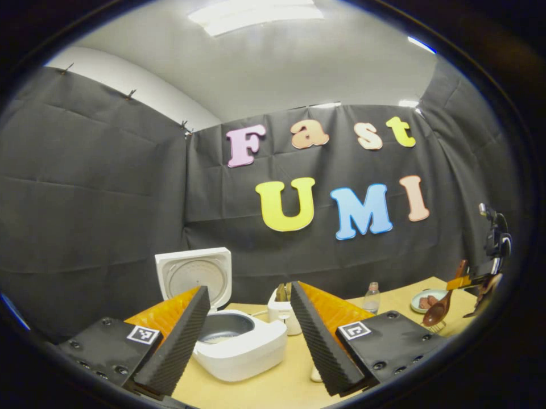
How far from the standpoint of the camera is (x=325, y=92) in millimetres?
2160

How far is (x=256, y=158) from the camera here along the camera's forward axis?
115.0cm

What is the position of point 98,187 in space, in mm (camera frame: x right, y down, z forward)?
(-797, -97, 546)

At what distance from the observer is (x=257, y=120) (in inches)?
48.89

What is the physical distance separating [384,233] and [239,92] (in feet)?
9.18

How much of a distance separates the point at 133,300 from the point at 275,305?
2.368ft

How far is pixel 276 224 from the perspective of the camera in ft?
3.29

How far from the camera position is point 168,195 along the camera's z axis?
106.0cm

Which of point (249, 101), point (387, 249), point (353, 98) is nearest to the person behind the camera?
point (387, 249)

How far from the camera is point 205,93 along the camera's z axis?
2.22 metres

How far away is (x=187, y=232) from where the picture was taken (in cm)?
110.0

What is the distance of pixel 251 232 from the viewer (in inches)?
40.17

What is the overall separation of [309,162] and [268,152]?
0.28 meters

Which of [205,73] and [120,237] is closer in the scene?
[120,237]

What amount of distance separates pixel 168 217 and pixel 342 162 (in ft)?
3.77

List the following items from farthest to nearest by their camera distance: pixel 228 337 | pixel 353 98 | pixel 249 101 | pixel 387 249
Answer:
pixel 249 101, pixel 353 98, pixel 387 249, pixel 228 337

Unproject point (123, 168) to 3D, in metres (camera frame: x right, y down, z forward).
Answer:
(-0.790, -0.224, 0.709)

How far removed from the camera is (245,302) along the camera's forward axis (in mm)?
934

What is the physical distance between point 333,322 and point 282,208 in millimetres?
946

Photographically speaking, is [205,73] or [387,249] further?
[205,73]

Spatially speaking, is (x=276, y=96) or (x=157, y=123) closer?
(x=157, y=123)

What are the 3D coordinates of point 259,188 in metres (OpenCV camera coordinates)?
(-0.079, -0.110, 1.074)

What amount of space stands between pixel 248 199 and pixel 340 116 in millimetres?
911
